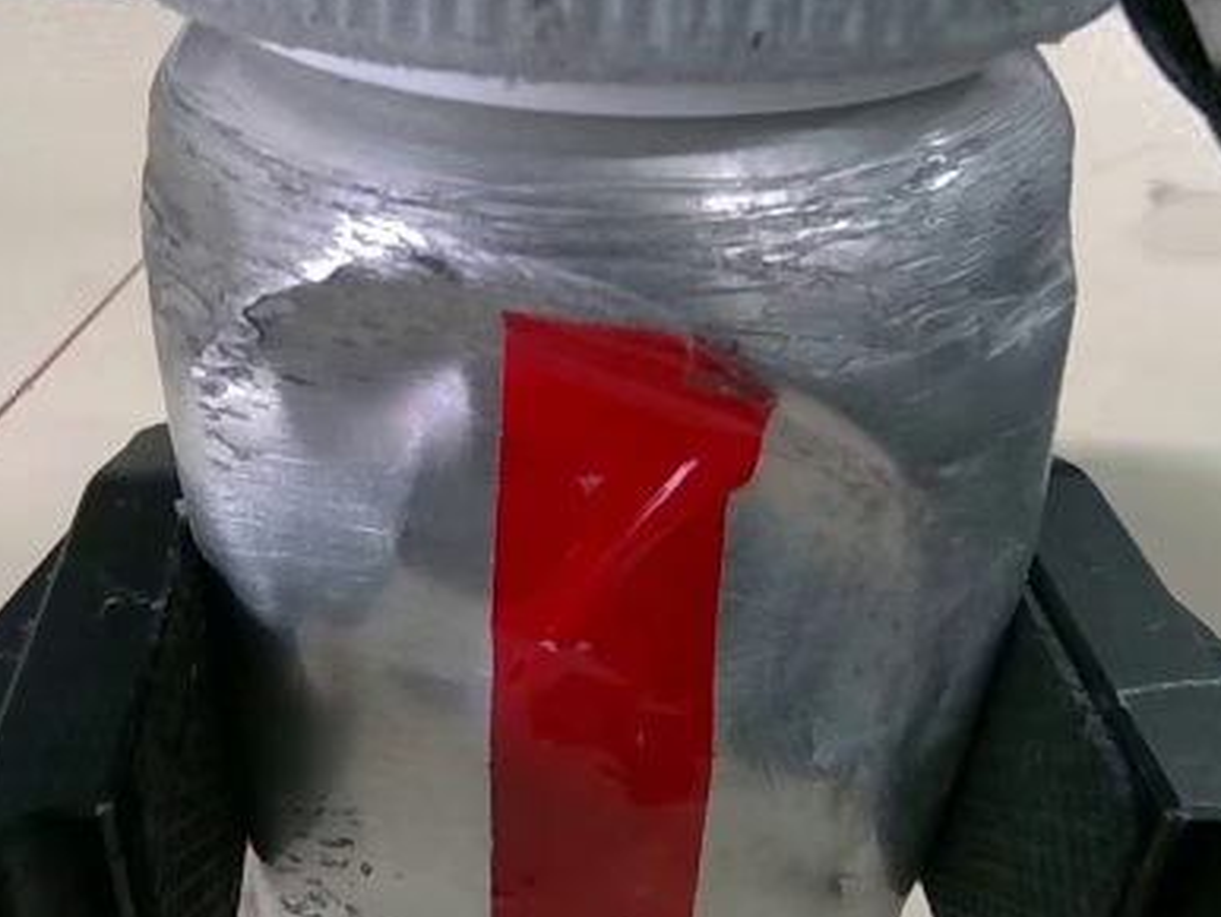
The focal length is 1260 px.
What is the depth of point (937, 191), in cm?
5.7
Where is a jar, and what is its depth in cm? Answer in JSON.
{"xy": [608, 526], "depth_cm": 5.8}
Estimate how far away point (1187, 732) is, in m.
0.06
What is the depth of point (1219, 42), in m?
0.24
